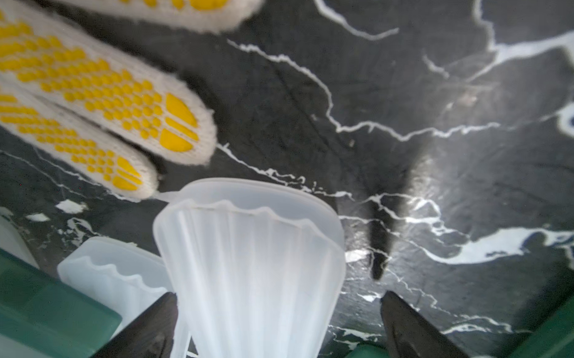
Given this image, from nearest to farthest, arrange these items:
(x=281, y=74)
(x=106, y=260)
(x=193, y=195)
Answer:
(x=281, y=74)
(x=193, y=195)
(x=106, y=260)

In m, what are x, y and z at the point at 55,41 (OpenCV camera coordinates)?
(-0.070, -0.039, 0.061)

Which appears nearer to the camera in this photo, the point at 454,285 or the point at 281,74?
the point at 281,74

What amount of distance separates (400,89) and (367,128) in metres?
0.013

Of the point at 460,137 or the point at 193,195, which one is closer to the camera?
the point at 460,137

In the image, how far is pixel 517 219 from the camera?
7.6 cm

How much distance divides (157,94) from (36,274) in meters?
0.129

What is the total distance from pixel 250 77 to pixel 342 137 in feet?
0.115

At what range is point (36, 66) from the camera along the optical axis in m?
0.066

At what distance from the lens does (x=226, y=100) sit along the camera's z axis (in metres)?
0.071

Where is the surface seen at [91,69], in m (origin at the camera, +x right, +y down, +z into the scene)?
(-0.063, -0.033, 0.065)

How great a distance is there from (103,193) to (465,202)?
0.523ft

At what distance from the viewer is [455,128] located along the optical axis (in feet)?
0.212

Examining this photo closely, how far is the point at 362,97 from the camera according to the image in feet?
0.210

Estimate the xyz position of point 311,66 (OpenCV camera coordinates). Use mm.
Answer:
(7, -31, 62)

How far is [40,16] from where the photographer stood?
0.060 metres

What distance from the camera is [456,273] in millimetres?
92

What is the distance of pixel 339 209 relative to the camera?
0.279ft

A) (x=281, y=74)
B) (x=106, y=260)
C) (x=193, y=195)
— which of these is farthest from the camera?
(x=106, y=260)

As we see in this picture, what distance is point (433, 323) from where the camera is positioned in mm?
112

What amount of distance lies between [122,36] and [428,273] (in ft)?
0.475

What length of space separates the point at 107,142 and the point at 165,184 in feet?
0.084
